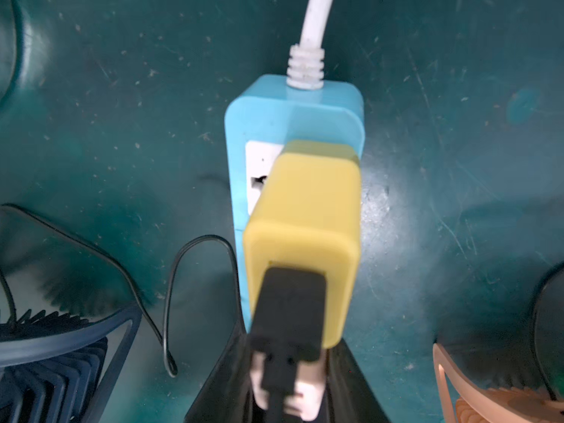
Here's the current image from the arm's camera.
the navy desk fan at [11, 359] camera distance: 121 mm
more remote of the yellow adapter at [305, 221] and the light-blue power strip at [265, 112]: the light-blue power strip
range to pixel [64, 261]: 198 mm
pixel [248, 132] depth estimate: 88 mm
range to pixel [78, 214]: 174 mm
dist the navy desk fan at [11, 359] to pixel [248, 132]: 155 mm
